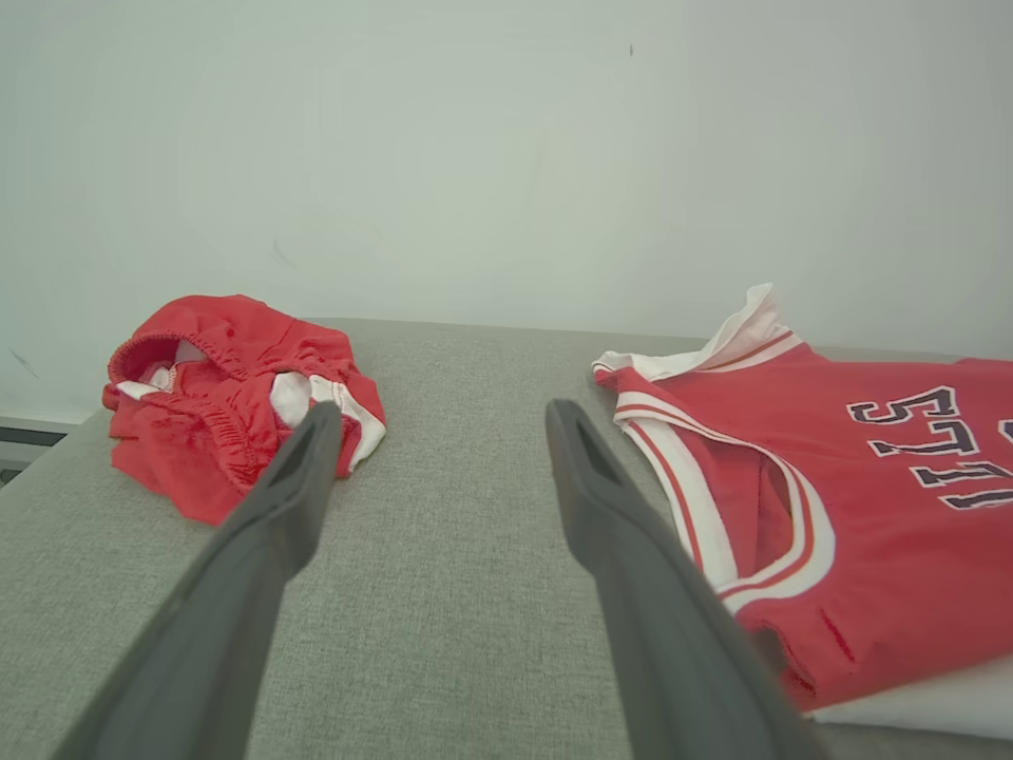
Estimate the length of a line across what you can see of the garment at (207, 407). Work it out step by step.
True size ~ 15.5 cm
Endpoints: (119, 441), (351, 353)
Size in the image = sqrt((351 - 119)**2 + (441 - 353)**2) = 248 px
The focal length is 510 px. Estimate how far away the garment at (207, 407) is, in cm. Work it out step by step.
Distance = focal length * true size / size in the image = 510 * 15.5 / 248 = 31.9 cm
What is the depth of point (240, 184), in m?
0.62
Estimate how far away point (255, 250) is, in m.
0.66
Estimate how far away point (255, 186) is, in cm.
61.9
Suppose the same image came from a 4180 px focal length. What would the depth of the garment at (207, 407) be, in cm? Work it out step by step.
Distance = focal length * true size / size in the image = 4180 * 15.5 / 248 = 261.2 cm
